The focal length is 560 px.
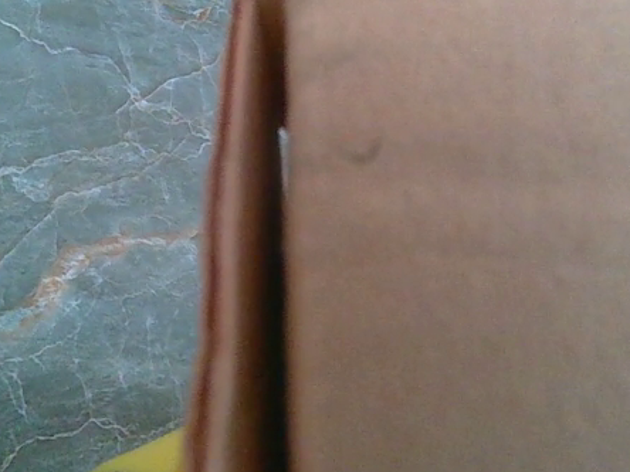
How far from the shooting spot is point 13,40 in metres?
0.154

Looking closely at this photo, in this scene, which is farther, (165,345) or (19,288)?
(165,345)

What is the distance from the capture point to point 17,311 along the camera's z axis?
0.137 m

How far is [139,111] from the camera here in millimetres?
178

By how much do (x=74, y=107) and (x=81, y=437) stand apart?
92 millimetres

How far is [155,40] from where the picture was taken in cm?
19.0

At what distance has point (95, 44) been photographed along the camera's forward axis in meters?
0.173

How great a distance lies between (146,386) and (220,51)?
12.5 centimetres

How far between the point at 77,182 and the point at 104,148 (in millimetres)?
15

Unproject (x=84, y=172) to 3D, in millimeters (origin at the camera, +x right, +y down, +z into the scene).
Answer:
(-67, -18, 159)

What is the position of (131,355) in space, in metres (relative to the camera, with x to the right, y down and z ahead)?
(-0.050, 0.032, 0.154)

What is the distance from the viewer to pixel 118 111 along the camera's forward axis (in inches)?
6.78

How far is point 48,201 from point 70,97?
0.113 ft

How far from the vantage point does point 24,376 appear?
134 millimetres

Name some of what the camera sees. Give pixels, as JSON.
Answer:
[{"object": "paper box", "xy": [510, 257]}]

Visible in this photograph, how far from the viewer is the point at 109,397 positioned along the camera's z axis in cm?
14.7

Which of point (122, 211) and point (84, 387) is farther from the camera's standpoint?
point (122, 211)
